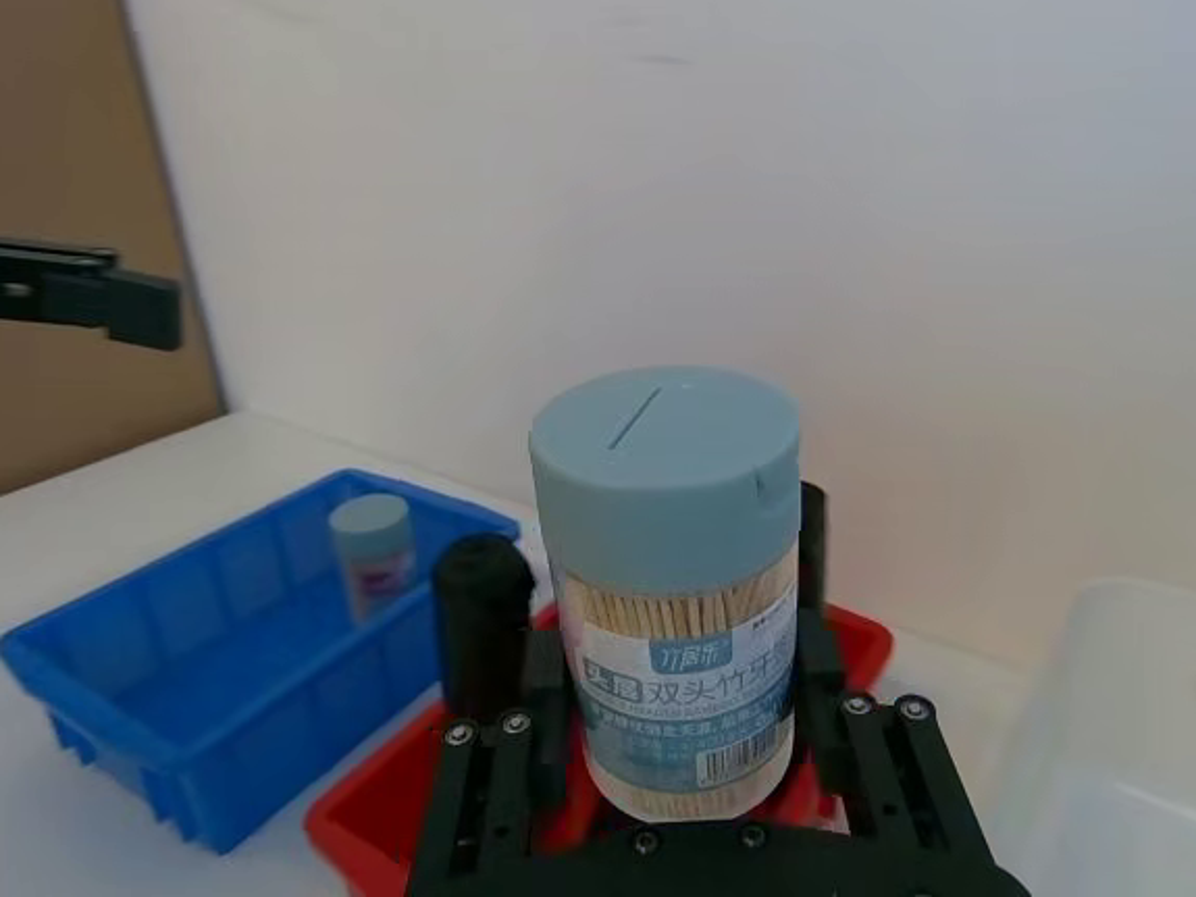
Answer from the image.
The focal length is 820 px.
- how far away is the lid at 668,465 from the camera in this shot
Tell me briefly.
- Looks like 0.125 m.
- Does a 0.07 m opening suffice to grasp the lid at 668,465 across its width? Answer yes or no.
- yes
